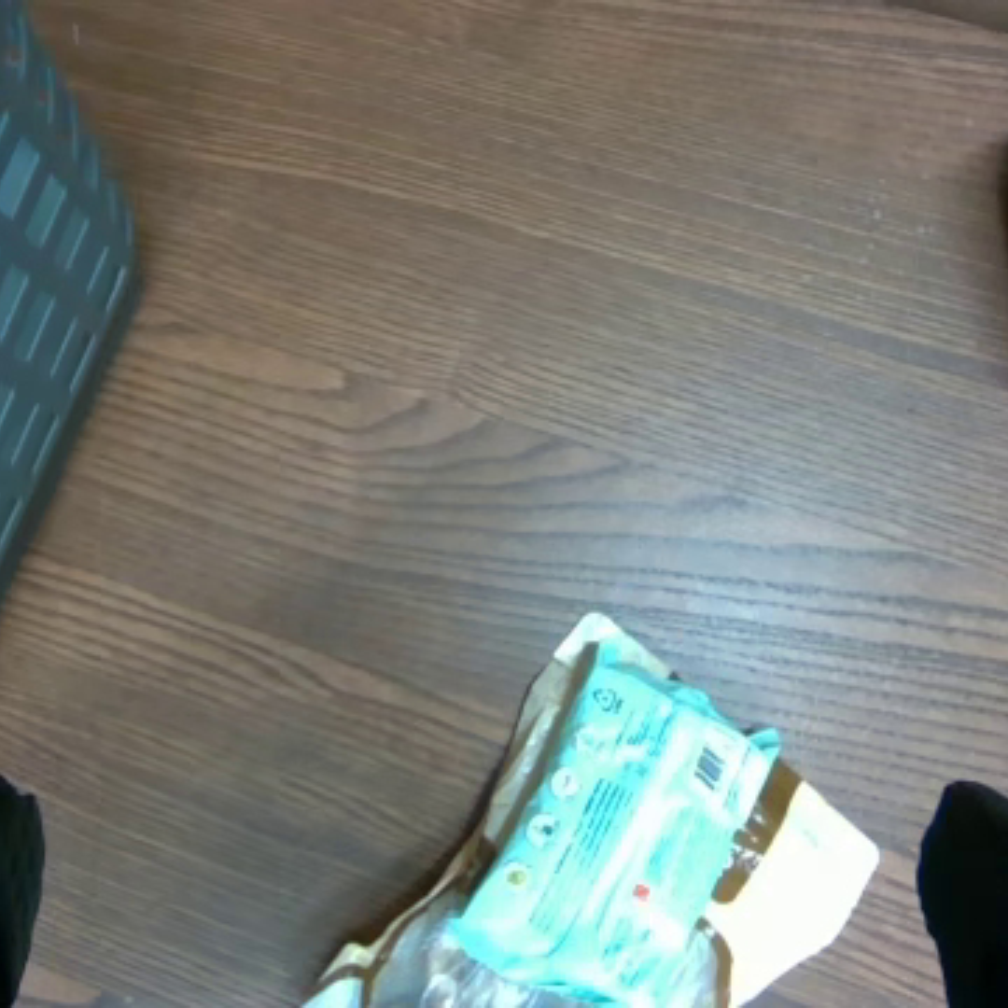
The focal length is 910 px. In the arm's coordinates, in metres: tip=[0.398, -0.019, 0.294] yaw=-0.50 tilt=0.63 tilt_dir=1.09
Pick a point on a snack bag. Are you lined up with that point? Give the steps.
Snack bag: at (662, 869)
Where the gripper would land if lowered vertically: (471, 707)
Offset right in the image ≈ 0.071 m
Offset up in the image ≈ -0.056 m
Image right, in the arm's axes = (cos(yaw), sin(yaw)) = (cos(-0.50), sin(-0.50)) = (0.878, -0.479)
Image up, in the arm's axes = (-sin(yaw), cos(yaw)) = (0.479, 0.878)
Move = offset right × image right + offset up × image up = 0.071 × (0.878, -0.479) + (-0.056) × (0.479, 0.878) = (0.036, -0.083) m
Goal = tip + move = (0.398, -0.019) + (0.036, -0.083) = (0.434, -0.102) m
Distance to move = √(0.036² + (-0.083)²) = 0.090 m
Lined up (within 0.02 m)? 0.090 ≥ 0.02, so no
